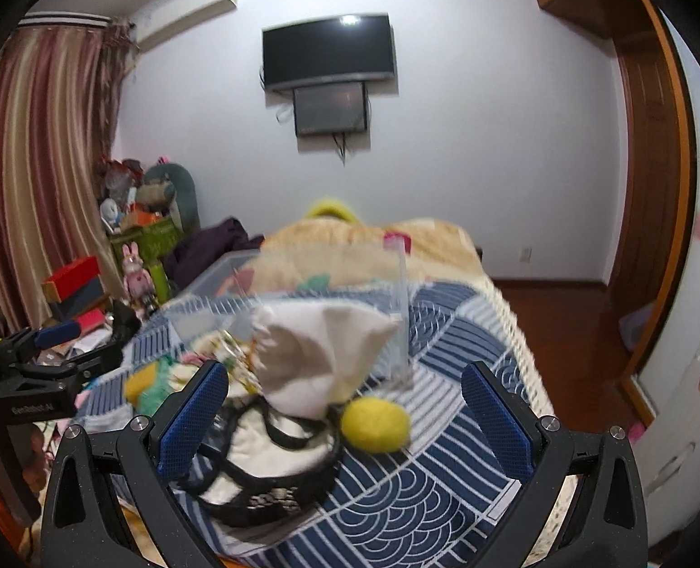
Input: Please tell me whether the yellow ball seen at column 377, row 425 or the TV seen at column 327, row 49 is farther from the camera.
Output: The TV
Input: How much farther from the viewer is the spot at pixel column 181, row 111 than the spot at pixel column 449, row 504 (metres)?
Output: 1.21 m
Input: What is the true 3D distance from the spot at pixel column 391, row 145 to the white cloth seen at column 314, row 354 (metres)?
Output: 1.47 m
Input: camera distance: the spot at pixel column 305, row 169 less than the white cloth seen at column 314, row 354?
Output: No
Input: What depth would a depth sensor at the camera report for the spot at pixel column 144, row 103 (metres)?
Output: 1.30 m
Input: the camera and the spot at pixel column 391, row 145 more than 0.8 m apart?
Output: Yes
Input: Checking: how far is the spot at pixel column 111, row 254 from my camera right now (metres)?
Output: 1.29 m
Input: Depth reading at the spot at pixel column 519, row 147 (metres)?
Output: 1.28 m
